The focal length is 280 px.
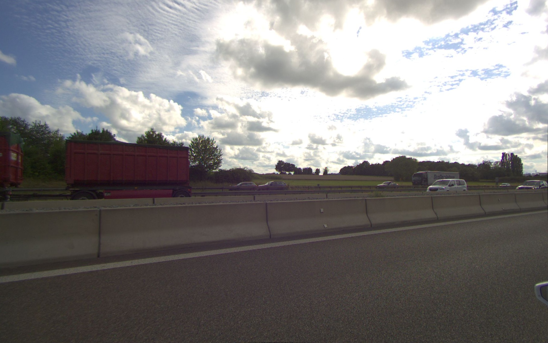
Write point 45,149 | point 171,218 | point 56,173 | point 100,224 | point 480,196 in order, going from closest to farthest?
point 100,224 < point 171,218 < point 480,196 < point 45,149 < point 56,173

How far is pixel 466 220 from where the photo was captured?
9.70m

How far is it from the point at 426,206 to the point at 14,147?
19.2 metres

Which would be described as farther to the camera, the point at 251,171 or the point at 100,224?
the point at 251,171

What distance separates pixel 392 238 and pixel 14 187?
58.3 feet

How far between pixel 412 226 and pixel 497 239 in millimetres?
1975

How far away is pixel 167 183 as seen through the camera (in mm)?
18504

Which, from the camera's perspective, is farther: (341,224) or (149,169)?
(149,169)

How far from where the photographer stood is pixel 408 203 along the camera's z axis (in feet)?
32.2

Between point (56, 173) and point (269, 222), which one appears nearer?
point (269, 222)

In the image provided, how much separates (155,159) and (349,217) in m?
13.6

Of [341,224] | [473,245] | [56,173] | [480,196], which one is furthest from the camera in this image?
[56,173]

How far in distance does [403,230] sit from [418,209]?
272 cm

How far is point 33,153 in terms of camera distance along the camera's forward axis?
47.7 ft

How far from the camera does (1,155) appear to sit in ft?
45.5

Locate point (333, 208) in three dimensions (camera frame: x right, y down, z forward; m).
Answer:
(1.66, 0.96, 8.09)

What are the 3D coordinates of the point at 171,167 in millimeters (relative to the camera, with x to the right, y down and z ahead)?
(-6687, -353, 18019)

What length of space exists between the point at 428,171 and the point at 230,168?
47.5 m

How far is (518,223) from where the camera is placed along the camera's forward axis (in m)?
9.20

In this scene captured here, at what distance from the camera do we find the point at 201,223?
6.17 meters

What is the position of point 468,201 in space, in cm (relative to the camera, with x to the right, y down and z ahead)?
(815, 112, 1190)

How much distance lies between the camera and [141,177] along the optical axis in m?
17.1

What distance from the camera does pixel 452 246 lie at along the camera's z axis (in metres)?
6.04
